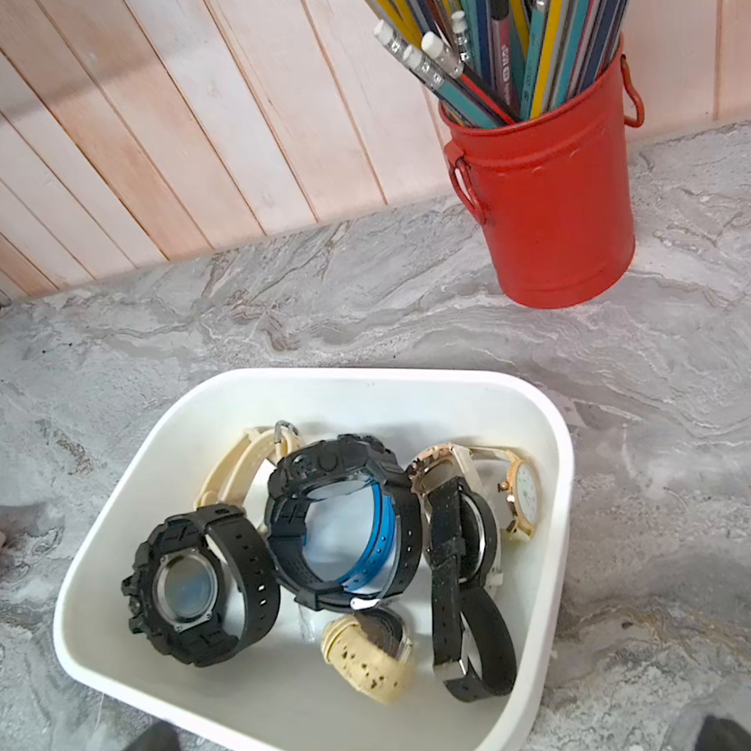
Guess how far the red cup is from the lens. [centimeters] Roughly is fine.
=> 29 cm
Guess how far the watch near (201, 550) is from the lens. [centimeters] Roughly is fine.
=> 29 cm
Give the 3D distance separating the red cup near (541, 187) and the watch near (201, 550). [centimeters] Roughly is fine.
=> 25 cm
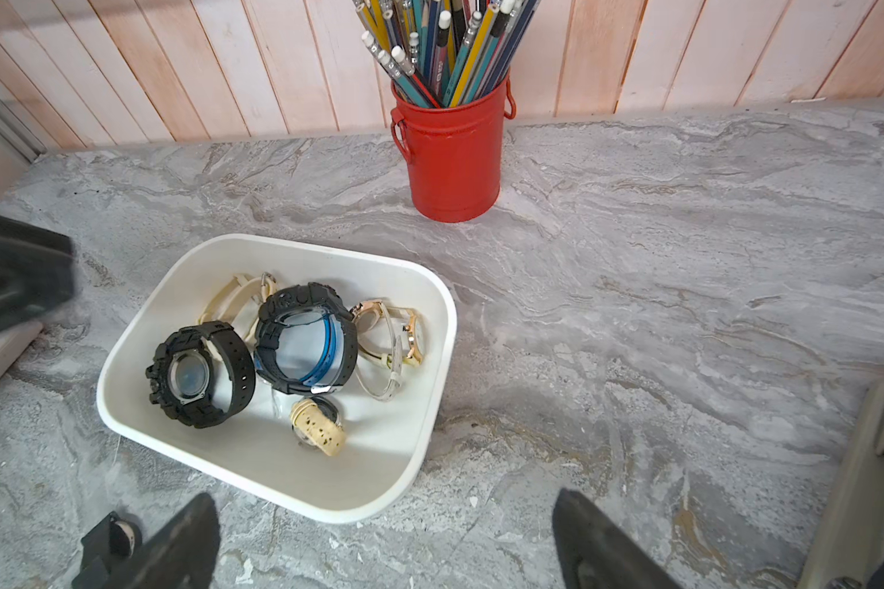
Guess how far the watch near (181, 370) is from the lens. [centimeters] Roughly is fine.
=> 30 cm
